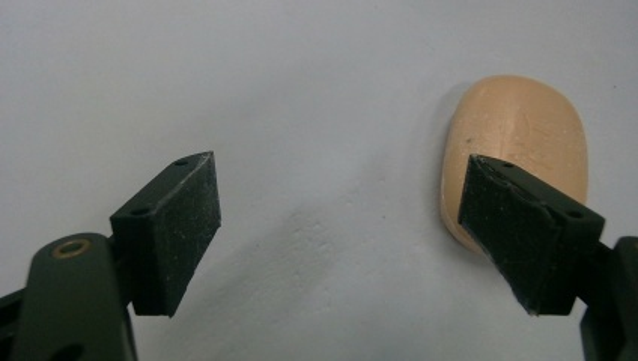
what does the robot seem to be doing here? probably reaching to pick up the tan soap-like bar
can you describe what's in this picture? a black two-fingered gripper is over a plain pale grey surface, with a rounded tan object that looks like a bar of soap partly behind the right finger.
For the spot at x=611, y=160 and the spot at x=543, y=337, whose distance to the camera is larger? spot at x=611, y=160
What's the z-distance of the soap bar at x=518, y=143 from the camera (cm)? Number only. 13.3
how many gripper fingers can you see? there are two gripper fingers in view.
